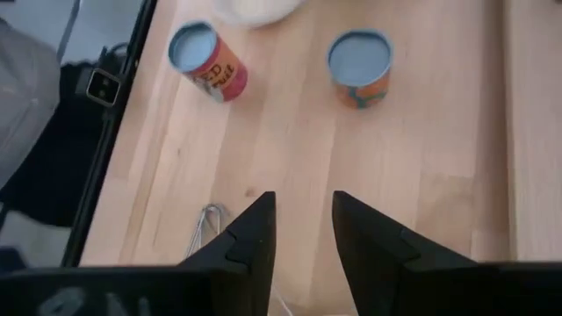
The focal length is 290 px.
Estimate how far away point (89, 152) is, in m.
0.441
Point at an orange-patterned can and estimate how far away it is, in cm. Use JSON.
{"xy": [202, 56], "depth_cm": 31.1}
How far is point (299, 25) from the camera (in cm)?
37.5
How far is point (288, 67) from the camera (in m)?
0.365
